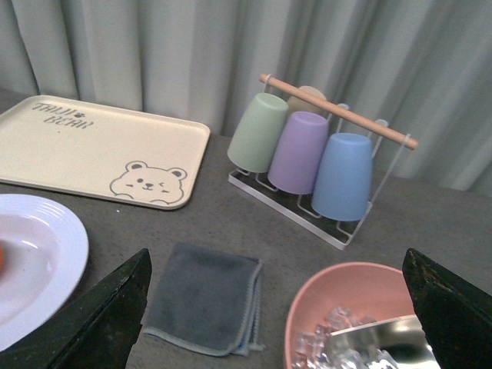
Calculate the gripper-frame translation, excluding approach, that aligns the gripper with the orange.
30.4 cm to the left, then 18.9 cm down
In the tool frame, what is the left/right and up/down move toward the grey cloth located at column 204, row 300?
5.8 cm to the left, then 22.6 cm down
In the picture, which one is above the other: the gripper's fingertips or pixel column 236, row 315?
the gripper's fingertips
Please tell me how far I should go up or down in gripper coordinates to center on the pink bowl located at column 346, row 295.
20.5 cm down
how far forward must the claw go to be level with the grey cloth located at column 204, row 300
around 16.9 cm
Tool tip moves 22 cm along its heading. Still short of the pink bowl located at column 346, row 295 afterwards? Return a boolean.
false
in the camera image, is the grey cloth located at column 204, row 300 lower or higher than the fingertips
lower
